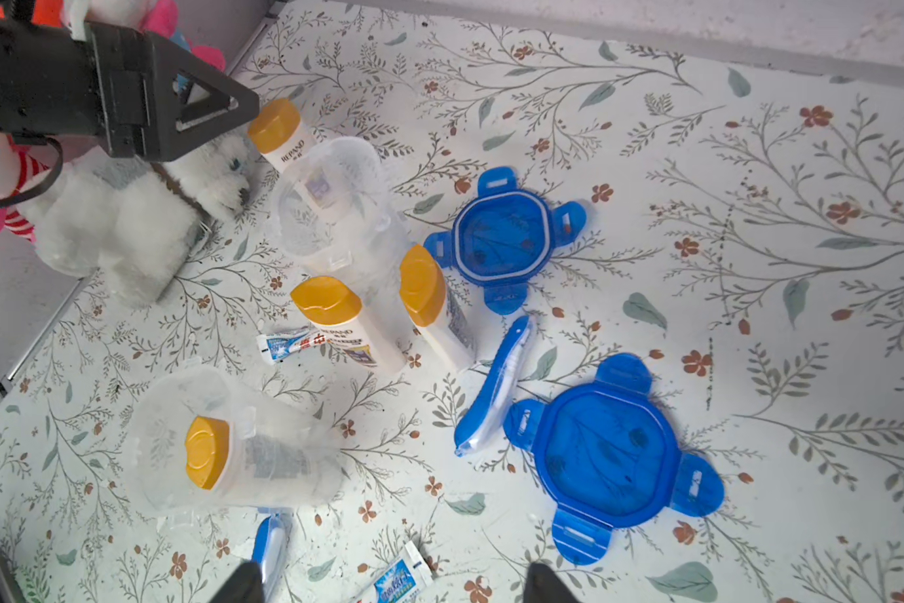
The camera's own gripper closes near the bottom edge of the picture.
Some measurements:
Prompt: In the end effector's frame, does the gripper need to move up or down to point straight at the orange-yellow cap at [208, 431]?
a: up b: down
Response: b

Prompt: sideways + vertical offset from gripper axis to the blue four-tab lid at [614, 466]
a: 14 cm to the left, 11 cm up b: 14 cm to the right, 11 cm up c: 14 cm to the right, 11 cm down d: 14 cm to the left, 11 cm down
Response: c

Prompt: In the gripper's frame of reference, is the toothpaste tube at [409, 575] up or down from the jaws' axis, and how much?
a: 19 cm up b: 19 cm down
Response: b

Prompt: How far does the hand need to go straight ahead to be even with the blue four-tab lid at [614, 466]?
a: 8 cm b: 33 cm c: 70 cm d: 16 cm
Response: d

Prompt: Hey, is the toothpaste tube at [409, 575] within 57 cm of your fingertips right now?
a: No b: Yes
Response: b

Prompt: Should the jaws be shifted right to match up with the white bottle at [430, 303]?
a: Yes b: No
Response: a

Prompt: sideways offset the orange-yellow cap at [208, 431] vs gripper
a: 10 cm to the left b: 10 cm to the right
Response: a

